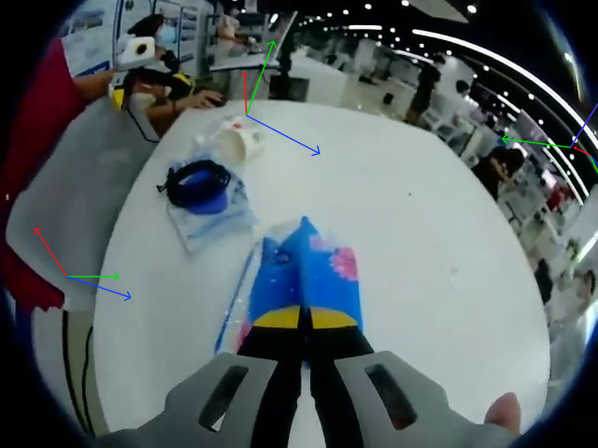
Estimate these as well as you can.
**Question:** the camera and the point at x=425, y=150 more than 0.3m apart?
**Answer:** yes

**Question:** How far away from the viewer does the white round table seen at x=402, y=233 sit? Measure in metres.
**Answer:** 0.321m

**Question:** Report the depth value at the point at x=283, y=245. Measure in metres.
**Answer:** 0.179m

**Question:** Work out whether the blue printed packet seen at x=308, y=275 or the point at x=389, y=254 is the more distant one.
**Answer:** the point at x=389, y=254

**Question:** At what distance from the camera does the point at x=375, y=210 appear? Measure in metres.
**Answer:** 0.347m

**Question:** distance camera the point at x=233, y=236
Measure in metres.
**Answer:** 0.261m

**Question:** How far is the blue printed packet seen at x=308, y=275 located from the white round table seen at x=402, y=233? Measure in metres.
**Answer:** 0.248m

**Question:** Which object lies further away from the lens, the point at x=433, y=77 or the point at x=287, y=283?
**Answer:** the point at x=433, y=77

